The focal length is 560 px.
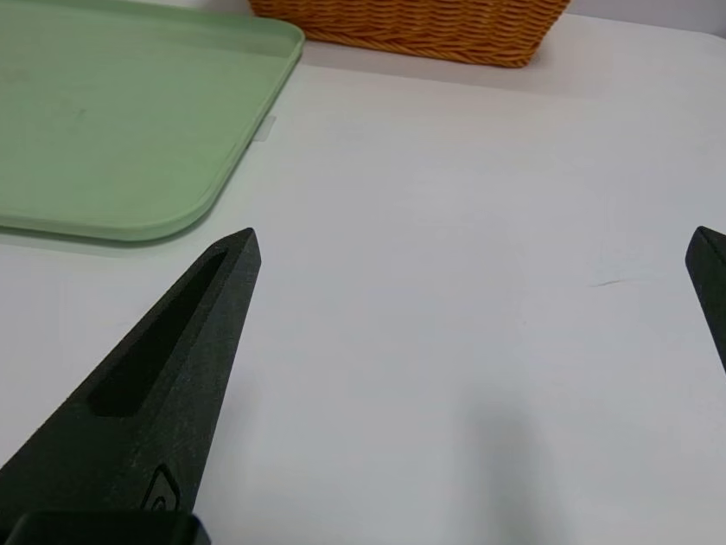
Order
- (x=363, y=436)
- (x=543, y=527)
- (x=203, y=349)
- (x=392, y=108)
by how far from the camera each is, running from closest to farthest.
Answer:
1. (x=203, y=349)
2. (x=543, y=527)
3. (x=363, y=436)
4. (x=392, y=108)

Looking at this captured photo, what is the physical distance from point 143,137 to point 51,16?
20.1 cm

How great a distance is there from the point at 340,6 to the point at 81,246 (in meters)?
0.270

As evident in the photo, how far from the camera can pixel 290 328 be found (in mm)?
235

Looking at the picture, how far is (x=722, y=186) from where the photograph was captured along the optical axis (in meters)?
0.329

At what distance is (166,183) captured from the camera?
0.304 meters

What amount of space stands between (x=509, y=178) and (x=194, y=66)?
23.6cm

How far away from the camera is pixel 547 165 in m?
0.337

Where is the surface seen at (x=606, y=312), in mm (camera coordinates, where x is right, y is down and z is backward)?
(111, 18, -245)

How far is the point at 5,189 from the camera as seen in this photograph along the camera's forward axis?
0.294 metres

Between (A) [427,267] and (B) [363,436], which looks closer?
(B) [363,436]

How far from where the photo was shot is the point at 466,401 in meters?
0.209

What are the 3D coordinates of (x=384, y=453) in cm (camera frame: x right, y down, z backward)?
(0.8, 6.2, -19.3)

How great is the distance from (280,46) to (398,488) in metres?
0.361

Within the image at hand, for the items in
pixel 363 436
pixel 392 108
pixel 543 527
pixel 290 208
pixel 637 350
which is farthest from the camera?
pixel 392 108

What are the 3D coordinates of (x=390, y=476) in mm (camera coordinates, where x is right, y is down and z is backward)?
(9, 68, -187)

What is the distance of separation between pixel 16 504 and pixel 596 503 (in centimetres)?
17.1

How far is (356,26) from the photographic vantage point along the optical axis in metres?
0.438

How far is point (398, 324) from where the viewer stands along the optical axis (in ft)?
0.777

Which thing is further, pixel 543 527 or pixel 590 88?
pixel 590 88

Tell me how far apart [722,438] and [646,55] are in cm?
40.8

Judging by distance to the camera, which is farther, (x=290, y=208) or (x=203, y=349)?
(x=290, y=208)

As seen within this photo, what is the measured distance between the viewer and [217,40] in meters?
0.440
